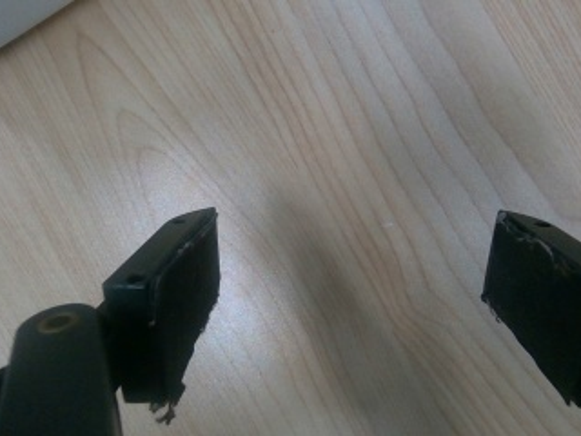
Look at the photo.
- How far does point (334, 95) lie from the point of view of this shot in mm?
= 140
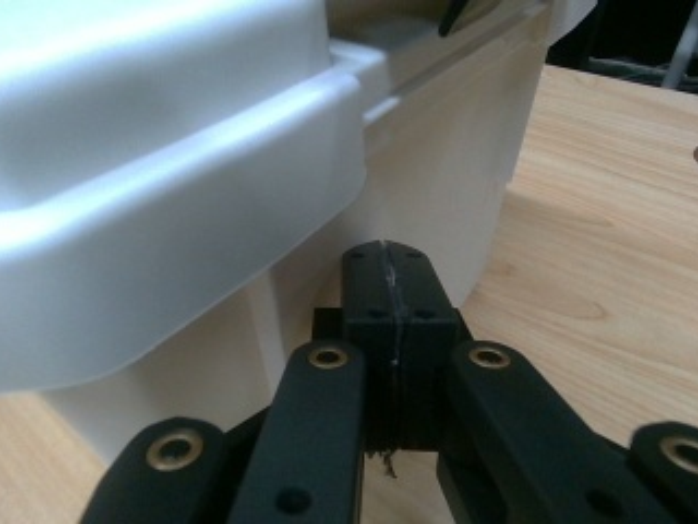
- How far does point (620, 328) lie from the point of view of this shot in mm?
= 197
